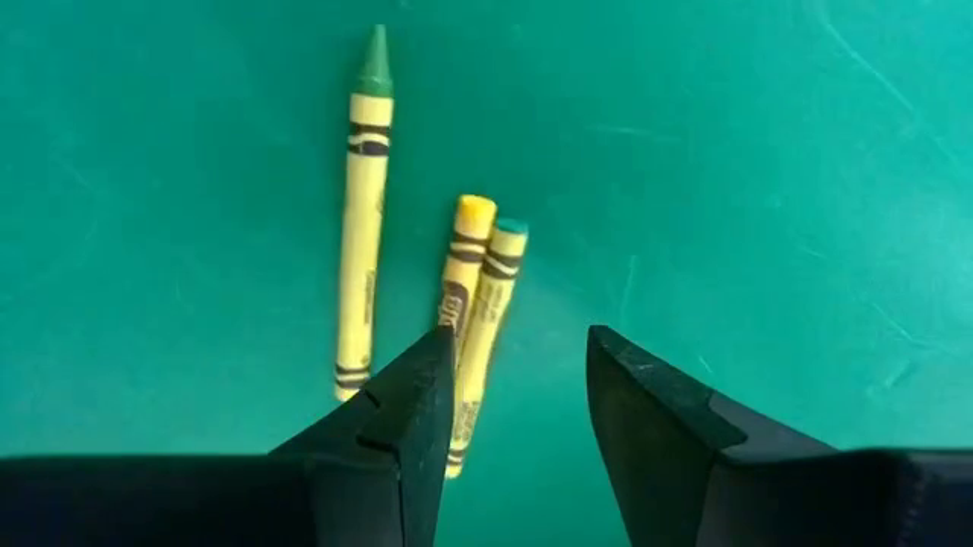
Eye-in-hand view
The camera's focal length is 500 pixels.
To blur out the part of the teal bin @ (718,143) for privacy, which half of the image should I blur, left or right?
right

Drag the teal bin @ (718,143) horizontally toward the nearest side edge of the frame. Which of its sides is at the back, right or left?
left

